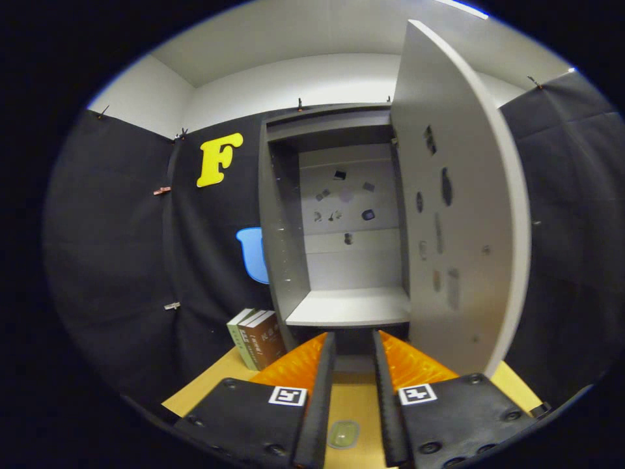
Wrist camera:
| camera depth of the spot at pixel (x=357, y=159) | 73.7 cm |
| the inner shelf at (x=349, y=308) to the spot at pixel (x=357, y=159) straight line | 59.2 cm |
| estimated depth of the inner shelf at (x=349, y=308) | 57.1 cm |
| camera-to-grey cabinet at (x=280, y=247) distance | 57.0 cm |
